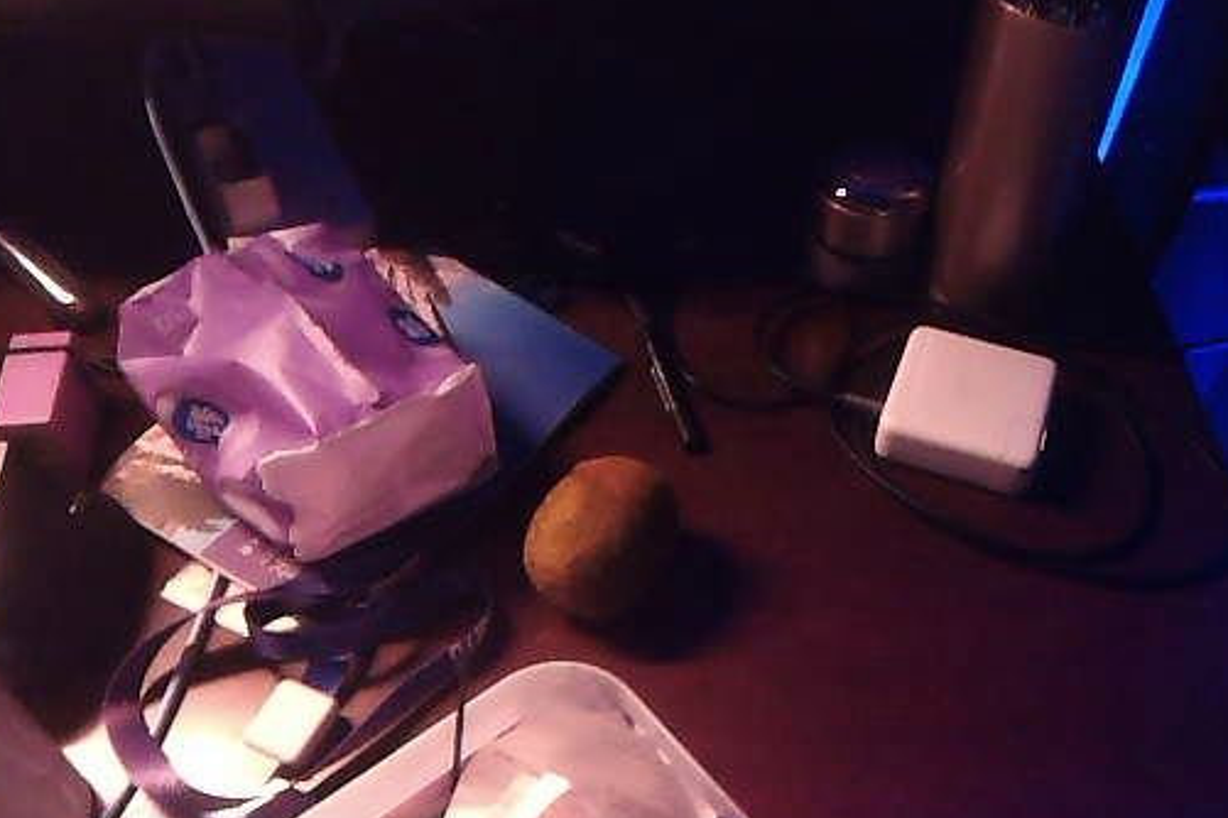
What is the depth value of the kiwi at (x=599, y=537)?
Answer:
44.9 cm.
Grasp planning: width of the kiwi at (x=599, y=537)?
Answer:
6.1 cm.
